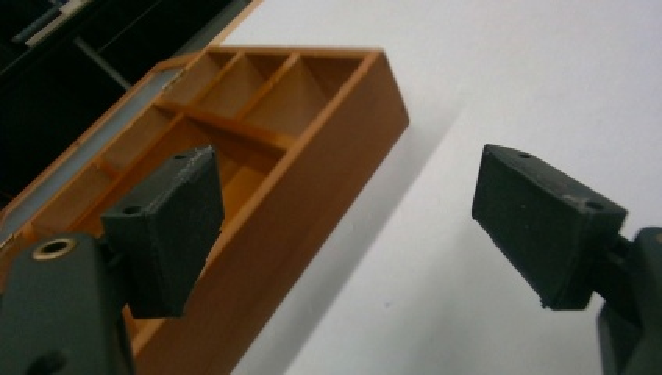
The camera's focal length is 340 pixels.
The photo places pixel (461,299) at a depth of 5.3 inches.
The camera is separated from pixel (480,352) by 4.7 inches.
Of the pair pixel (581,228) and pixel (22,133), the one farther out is pixel (22,133).
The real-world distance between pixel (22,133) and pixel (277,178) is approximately 69.1 inches.
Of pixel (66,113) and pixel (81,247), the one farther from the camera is pixel (66,113).
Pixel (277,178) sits 5.8 inches from the camera.
